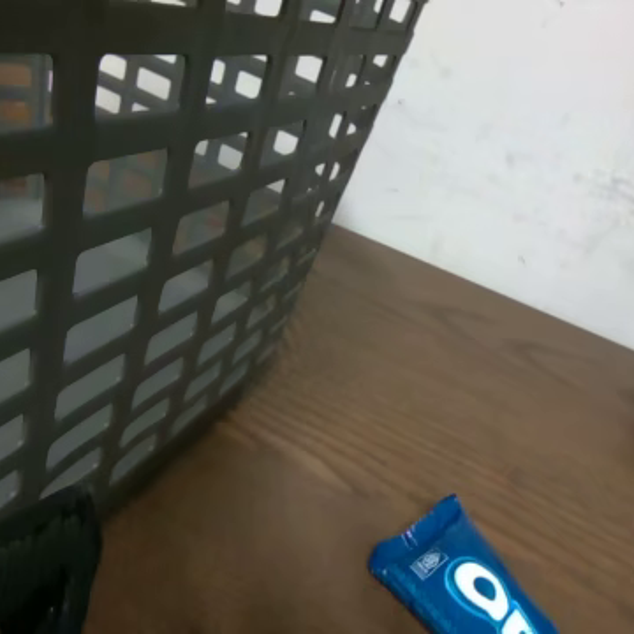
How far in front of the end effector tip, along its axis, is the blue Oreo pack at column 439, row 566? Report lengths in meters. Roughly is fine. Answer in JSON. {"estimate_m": 0.12}
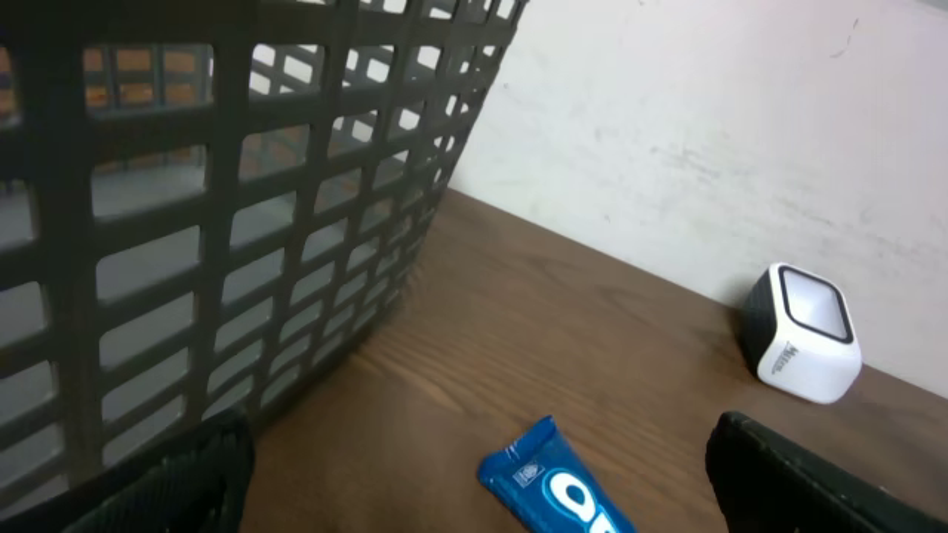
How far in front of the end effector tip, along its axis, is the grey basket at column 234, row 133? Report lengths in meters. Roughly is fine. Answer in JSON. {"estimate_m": 0.05}
